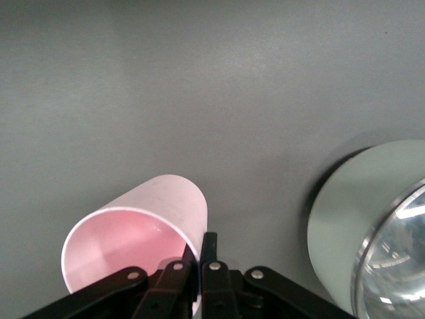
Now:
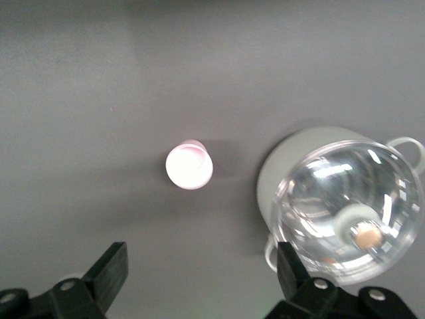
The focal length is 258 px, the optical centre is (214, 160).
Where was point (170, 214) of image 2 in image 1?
hidden
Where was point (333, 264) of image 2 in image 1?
out of view
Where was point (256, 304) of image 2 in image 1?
out of view
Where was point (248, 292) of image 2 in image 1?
out of view
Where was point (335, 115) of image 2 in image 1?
[410, 123]
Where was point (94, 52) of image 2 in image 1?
[66, 61]
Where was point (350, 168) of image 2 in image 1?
out of view
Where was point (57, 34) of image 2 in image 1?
[13, 40]
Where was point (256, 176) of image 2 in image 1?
[303, 218]
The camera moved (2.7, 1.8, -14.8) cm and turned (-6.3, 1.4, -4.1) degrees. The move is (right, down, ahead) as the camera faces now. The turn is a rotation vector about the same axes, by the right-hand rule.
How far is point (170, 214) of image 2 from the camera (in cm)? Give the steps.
Same point in image 1: hidden, so can't triangulate
Estimated depth ≈ 53.7 cm
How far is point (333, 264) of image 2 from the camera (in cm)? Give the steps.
Same point in image 1: out of view, so can't triangulate
Estimated depth ≈ 43.1 cm
